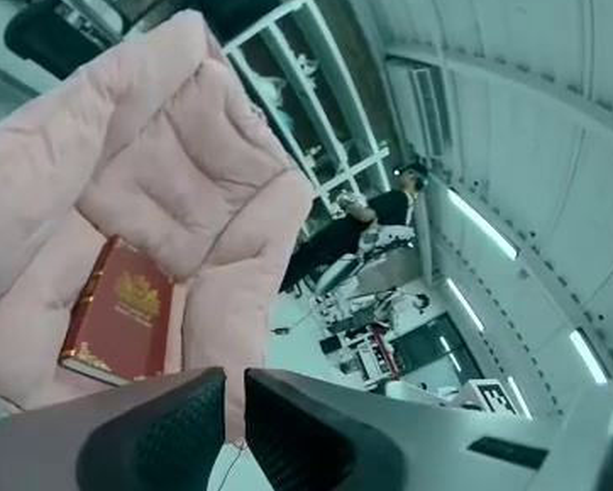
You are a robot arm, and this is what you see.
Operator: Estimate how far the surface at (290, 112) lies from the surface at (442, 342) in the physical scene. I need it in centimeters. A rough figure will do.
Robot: 524
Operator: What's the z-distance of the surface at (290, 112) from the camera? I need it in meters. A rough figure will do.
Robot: 2.68
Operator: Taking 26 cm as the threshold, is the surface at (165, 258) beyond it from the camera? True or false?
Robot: True.
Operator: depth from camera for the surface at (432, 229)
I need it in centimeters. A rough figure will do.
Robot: 478
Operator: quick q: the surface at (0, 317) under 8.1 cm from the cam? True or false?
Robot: False.
